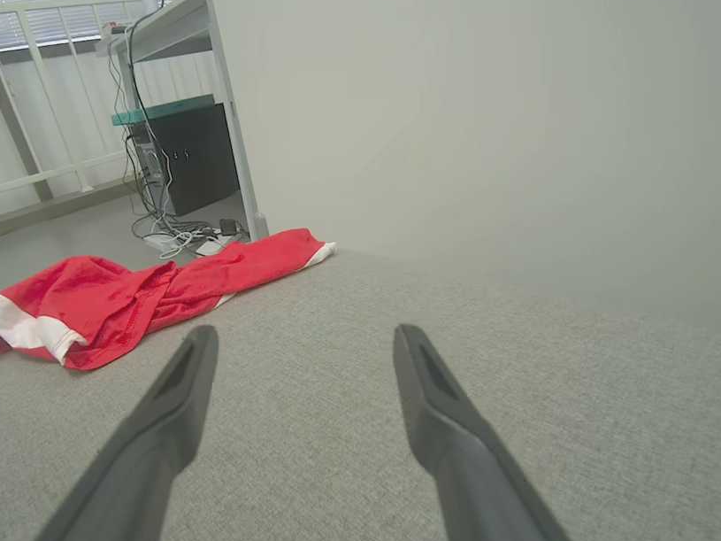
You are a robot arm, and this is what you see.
closer: the surface at <653, 15> or the garment at <129, 298>:
the garment at <129, 298>
est. distance the surface at <142, 28> to the surface at <118, 466>:
155 cm
the surface at <456, 263> → the garment at <129, 298> length:
55 cm
